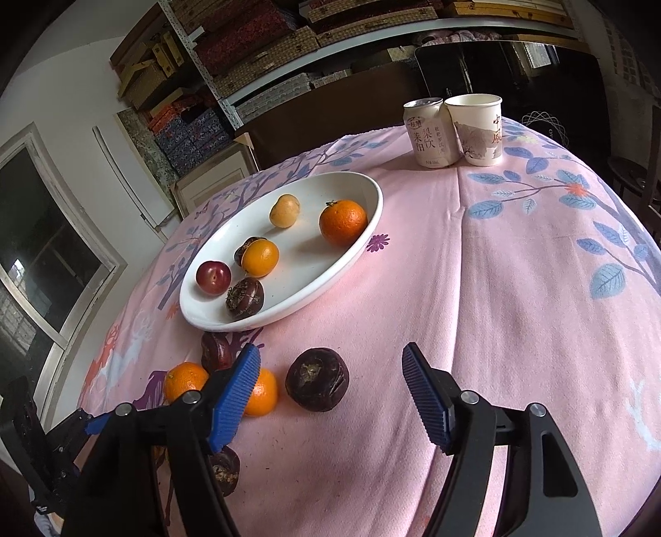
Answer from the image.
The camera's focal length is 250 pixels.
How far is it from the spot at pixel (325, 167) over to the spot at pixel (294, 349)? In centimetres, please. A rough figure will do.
Around 36 cm.

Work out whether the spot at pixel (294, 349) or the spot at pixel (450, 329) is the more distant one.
The spot at pixel (294, 349).

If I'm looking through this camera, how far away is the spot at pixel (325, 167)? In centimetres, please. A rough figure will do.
Around 44 cm.

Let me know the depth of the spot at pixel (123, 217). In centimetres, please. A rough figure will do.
Around 106 cm.

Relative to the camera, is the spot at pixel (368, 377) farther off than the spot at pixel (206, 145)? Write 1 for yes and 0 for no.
0

